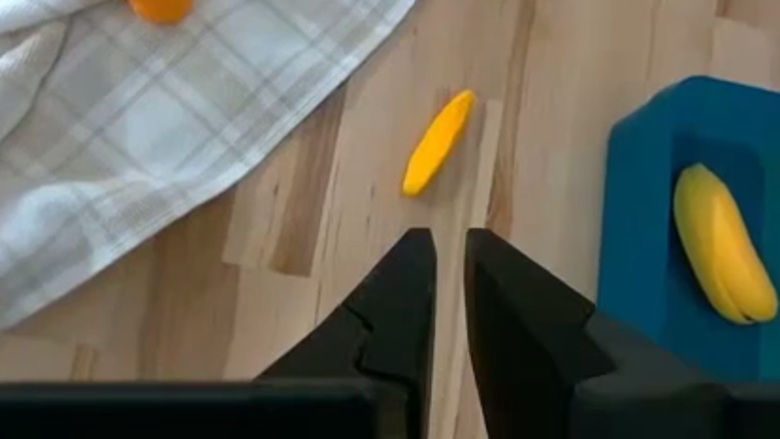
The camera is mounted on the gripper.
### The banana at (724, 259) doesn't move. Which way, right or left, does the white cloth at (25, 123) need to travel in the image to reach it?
right

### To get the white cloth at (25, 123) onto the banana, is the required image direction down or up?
down

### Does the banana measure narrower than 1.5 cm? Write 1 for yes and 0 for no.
0

